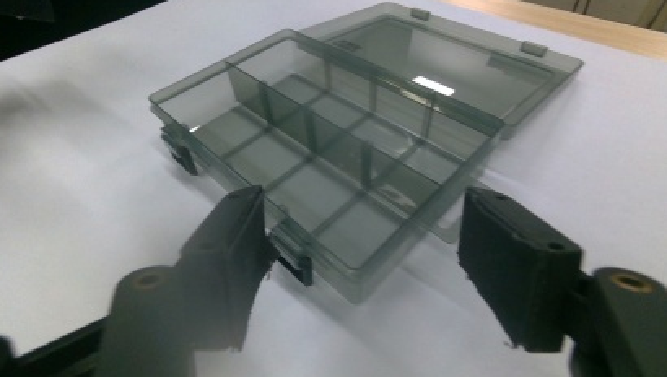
Input: Say how much deeper the surface at (57, 44) sits than the surface at (453, 317). I need it in centimeters. Round it. Use a full sentence.
Output: How much farther the surface at (57, 44) is than the surface at (453, 317) from the camera: 23cm.
Input: does the surface at (331, 272) sit closer to the lens than the surface at (300, 13) does
(yes/no)
Output: yes
Input: camera to the surface at (10, 114) distance pls
I need it in centimeters. Round it. Use a full sentence.
Output: The camera depth at the surface at (10, 114) is 31cm.
Input: please estimate depth for the surface at (121, 145)
I need it in centimeters. Round it. Use a full sentence.
Output: The picture puts the surface at (121, 145) at a depth of 27cm.
Input: Measure how far the surface at (121, 145) and the surface at (57, 44) are from each other. I need it in centimeters. Round it. Use a full sentence.
Output: As the crow flies, the surface at (121, 145) to the surface at (57, 44) is 24cm.
Input: Estimate the distance from the camera to the surface at (332, 199). I need it in centimeters. Round it. Use a full sentence.
Output: The camera sees the surface at (332, 199) at a depth of 22cm.
